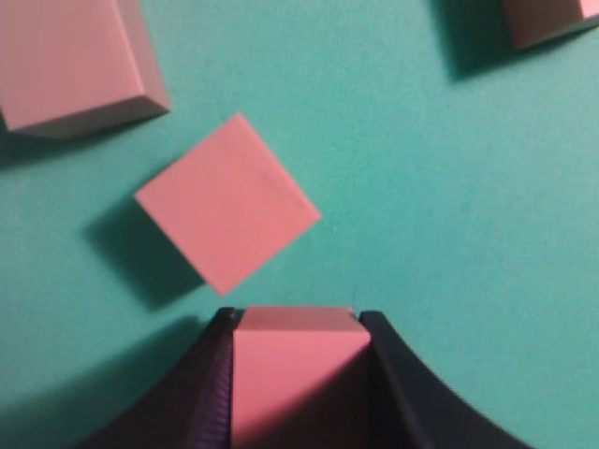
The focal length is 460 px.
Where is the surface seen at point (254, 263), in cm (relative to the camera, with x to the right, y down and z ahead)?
(-1.1, 1.3, 10.5)

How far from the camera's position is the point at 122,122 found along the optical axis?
124mm

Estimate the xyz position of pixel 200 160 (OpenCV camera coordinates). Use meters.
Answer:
(-0.023, -0.011, 0.102)

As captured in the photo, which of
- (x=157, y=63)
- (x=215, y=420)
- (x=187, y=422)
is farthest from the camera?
(x=157, y=63)

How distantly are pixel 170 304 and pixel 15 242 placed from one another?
0.149ft

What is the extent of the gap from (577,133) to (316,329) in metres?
0.100

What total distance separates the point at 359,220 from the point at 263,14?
6.5 cm

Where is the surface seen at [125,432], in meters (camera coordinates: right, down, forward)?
(-0.026, 0.033, 0.068)

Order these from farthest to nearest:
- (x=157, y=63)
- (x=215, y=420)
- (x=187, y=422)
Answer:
(x=157, y=63) → (x=215, y=420) → (x=187, y=422)

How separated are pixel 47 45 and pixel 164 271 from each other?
6.5 centimetres

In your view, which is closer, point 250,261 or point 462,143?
point 250,261

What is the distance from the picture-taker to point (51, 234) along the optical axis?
0.422 feet

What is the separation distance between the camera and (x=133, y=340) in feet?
0.436

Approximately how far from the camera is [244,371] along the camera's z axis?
10.2 centimetres

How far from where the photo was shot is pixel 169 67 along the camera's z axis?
12.8 cm

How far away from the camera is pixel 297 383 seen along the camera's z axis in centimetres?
10.3

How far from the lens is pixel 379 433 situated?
0.097 m

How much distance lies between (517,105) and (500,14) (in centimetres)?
2.7

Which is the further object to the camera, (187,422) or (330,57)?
(330,57)

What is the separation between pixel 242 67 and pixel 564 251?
0.365ft

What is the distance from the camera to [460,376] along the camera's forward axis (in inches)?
5.61

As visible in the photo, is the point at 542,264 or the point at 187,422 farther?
the point at 542,264

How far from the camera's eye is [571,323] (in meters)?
0.144
